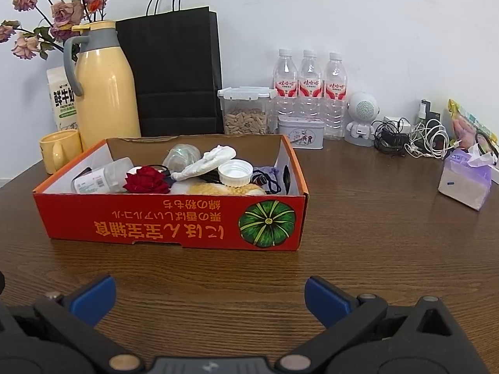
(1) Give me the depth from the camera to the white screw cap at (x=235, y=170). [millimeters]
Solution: 332 mm
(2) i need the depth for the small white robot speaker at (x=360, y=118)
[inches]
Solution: 24.7 in
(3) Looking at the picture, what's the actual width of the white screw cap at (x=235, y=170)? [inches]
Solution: 1.5 in
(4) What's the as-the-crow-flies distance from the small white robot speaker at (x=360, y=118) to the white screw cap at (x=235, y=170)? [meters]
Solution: 0.486 m
